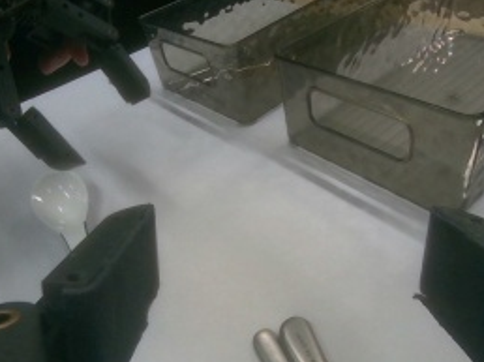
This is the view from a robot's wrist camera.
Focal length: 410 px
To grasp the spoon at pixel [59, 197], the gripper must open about 0.040m.
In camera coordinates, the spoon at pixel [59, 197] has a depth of 0.316m.
